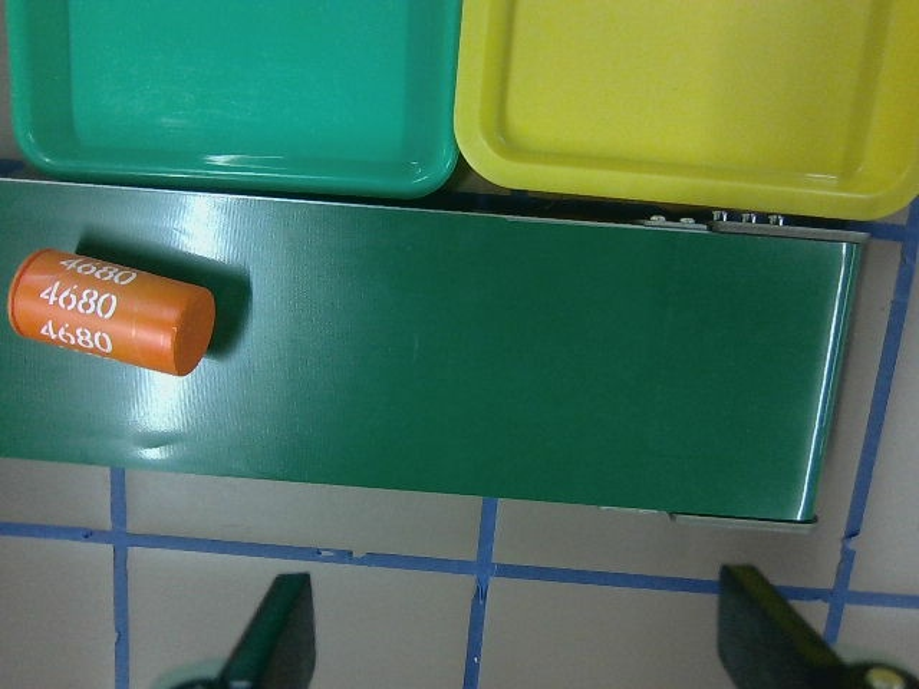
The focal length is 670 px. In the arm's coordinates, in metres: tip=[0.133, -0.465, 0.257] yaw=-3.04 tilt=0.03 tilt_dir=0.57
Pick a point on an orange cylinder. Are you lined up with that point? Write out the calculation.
Orange cylinder: at (75, 302)
Where the gripper would land: (495, 407)
Offset right in the image ≈ -0.205 m
Offset up in the image ≈ 0.062 m
Image right, in the arm's axes = (cos(yaw), sin(yaw)) = (cos(-3.04), sin(-3.04)) = (-0.995, -0.101)
Image up, in the arm's axes = (-sin(yaw), cos(yaw)) = (0.101, -0.995)
Move = offset right × image right + offset up × image up = -0.205 × (-0.995, -0.101) + 0.062 × (0.101, -0.995) = (0.210, -0.041) m
Target = tip + move = (0.133, -0.465) + (0.210, -0.041) = (0.343, -0.506) m
Distance to move = √(0.210² + (-0.041)²) = 0.214 m
Lined up (within 0.02 m)? 0.214 ≥ 0.02, so no
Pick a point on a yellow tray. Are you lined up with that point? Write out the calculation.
Yellow tray: at (777, 106)
Where the gripper would land: (495, 407)
Offset right in the image ≈ 0.167 m
Offset up in the image ≈ 0.162 m
Image right, in the arm's axes = (cos(yaw), sin(yaw)) = (cos(-3.04), sin(-3.04)) = (-0.995, -0.101)
Image up, in the arm's axes = (-sin(yaw), cos(yaw)) = (0.101, -0.995)
Move = offset right × image right + offset up × image up = 0.167 × (-0.995, -0.101) + 0.162 × (0.101, -0.995) = (-0.150, -0.178) m
Target = tip + move = (0.133, -0.465) + (-0.150, -0.178) = (-0.017, -0.643) m
Distance to move = √((-0.150)² + (-0.178)²) = 0.233 m
Lined up (within 0.02 m)? 0.233 ≥ 0.02, so no
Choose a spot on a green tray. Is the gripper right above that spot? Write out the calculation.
Green tray: at (234, 94)
Where the gripper would land: (495, 407)
Offset right in the image ≈ -0.149 m
Offset up in the image ≈ 0.178 m
Image right, in the arm's axes = (cos(yaw), sin(yaw)) = (cos(-3.04), sin(-3.04)) = (-0.995, -0.101)
Image up, in the arm's axes = (-sin(yaw), cos(yaw)) = (0.101, -0.995)
Move = offset right × image right + offset up × image up = -0.149 × (-0.995, -0.101) + 0.178 × (0.101, -0.995) = (0.166, -0.162) m
Target = tip + move = (0.133, -0.465) + (0.166, -0.162) = (0.299, -0.627) m
Distance to move = √(0.166² + (-0.162)²) = 0.232 m
Lined up (within 0.02 m)? 0.232 ≥ 0.02, so no
